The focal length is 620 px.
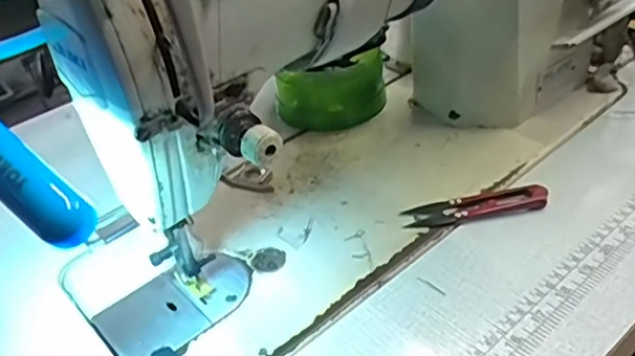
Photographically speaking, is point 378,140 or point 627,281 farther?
point 378,140

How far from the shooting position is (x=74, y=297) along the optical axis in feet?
1.36

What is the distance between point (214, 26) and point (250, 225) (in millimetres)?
191

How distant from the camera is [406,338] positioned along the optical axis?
36.1cm

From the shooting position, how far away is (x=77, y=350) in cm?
38.0

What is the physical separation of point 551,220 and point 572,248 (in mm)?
27

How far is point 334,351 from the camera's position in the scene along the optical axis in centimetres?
35.8

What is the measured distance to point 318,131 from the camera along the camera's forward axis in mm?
558

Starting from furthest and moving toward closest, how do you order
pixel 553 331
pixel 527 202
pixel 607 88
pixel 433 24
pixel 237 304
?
pixel 607 88 → pixel 433 24 → pixel 527 202 → pixel 237 304 → pixel 553 331

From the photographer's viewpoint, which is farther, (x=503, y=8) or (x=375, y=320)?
(x=503, y=8)

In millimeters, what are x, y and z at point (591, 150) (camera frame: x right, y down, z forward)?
(214, -22, 480)

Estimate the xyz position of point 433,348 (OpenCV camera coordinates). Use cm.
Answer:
(6.6, 9.7, 35.2)

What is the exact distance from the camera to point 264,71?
32.9 cm

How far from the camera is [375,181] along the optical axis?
1.581ft

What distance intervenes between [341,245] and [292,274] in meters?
0.04

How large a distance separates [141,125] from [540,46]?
0.33 m

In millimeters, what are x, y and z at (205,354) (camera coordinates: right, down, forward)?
(-66, 105, 365)

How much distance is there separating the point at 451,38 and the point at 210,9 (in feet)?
0.83

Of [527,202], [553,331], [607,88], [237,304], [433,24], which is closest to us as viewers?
[553,331]

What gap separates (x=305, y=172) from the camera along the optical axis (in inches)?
19.76

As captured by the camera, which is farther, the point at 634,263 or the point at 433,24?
the point at 433,24

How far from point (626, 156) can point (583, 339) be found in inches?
7.09

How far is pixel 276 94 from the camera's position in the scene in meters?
0.57
